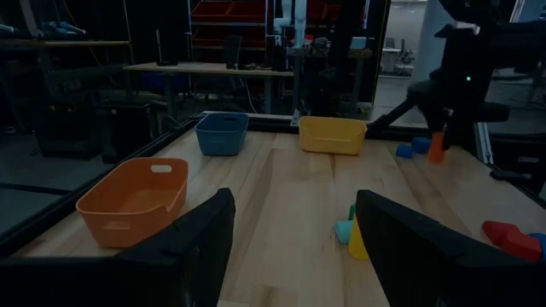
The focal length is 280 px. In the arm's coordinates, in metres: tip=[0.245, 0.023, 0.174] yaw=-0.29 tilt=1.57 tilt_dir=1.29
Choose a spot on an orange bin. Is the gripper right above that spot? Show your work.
Orange bin: pixel (136, 198)
Where the gripper would land: below the image
Offset right in the image ≈ -0.223 m
Offset up in the image ≈ 0.281 m
Image right, in the arm's axes = (cos(yaw), sin(yaw)) = (cos(-0.29), sin(-0.29)) = (0.958, -0.286)
Image up, in the arm's axes = (-sin(yaw), cos(yaw)) = (0.286, 0.958)
Move = offset right × image right + offset up × image up = -0.223 × (0.958, -0.286) + 0.281 × (0.286, 0.958) = (-0.133, 0.333) m
New position = tip + move = (0.245, 0.023) + (-0.133, 0.333) = (0.112, 0.356) m
Distance to move = √((-0.133)² + 0.333²) = 0.359 m
Lined up (within 0.02 m)? 0.359 ≥ 0.02, so no
